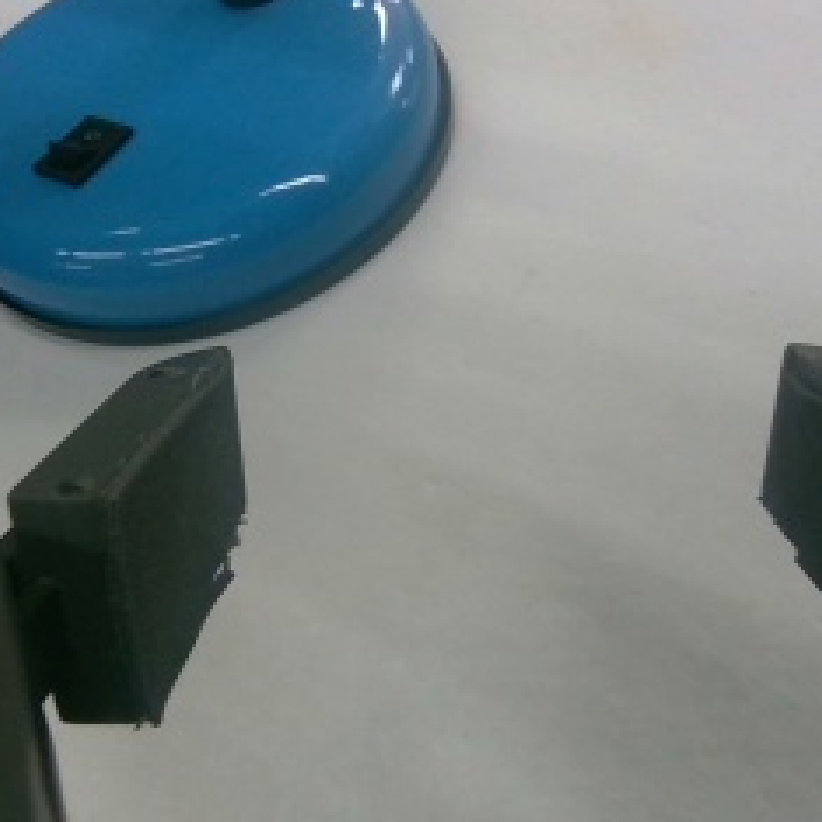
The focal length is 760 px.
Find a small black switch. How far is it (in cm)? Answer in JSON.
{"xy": [82, 152], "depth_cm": 18.2}
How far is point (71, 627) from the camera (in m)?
0.07
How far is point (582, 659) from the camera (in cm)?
13.3
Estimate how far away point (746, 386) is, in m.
0.16
